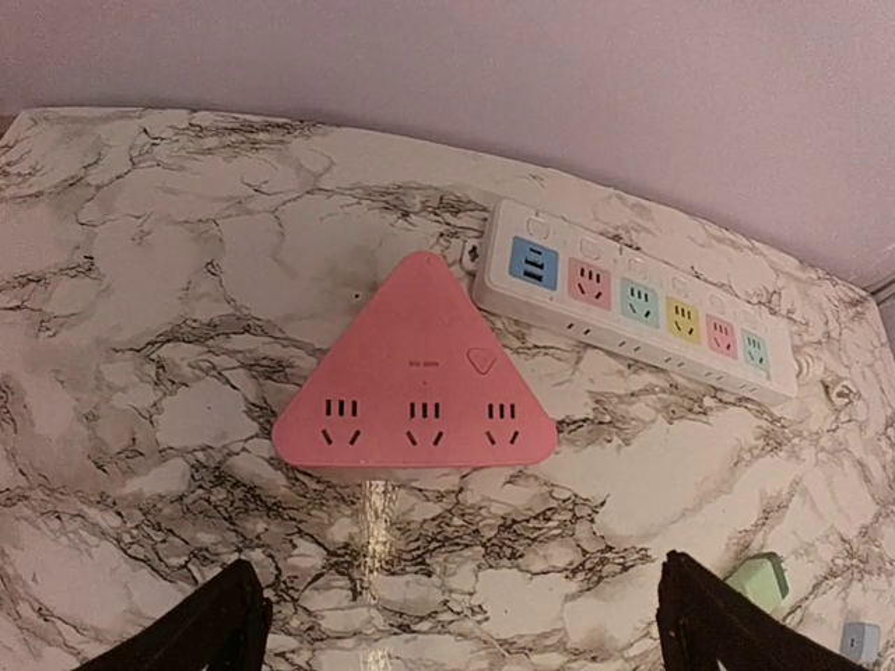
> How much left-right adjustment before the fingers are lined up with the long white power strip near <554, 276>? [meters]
right 0.063 meters
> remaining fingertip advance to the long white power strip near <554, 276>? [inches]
9.2 inches
